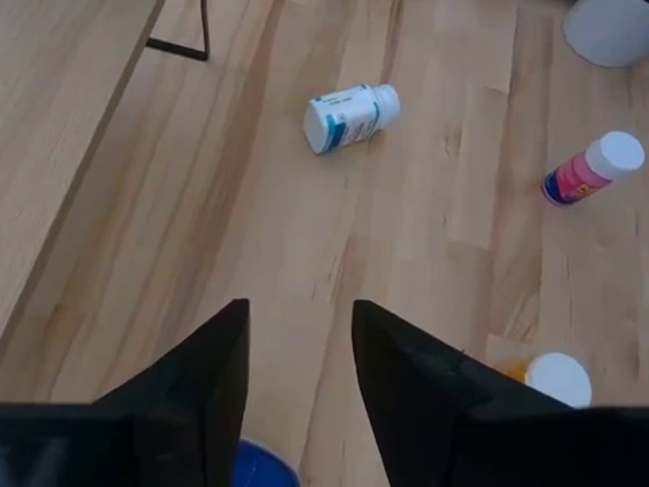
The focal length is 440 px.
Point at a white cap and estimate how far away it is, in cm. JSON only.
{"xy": [557, 378], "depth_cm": 31.2}
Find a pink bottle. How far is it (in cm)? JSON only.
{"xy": [614, 156], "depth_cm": 36.4}
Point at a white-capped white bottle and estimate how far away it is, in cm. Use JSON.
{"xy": [348, 114], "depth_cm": 39.0}
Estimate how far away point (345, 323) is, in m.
0.38
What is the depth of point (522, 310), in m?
0.40
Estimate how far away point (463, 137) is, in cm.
45.1
